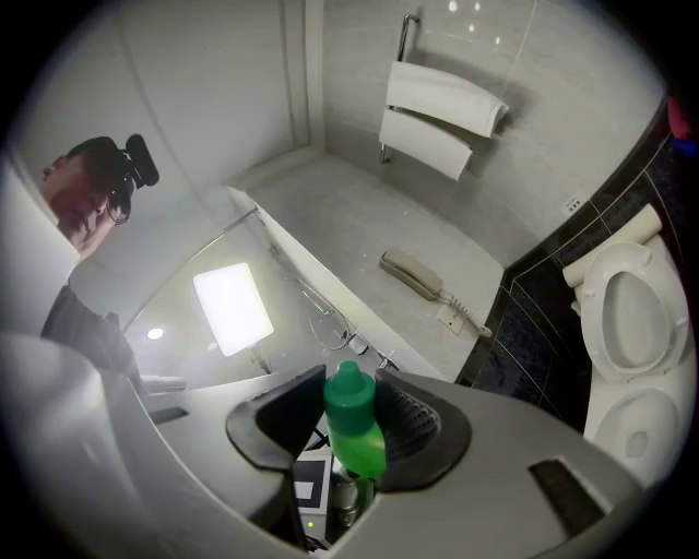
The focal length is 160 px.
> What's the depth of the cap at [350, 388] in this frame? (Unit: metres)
0.079
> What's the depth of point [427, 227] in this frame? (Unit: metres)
0.665
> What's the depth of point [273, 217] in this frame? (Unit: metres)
0.646
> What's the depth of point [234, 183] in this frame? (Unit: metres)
0.707
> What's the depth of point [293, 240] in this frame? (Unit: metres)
0.631
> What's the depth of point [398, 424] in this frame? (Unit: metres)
0.074
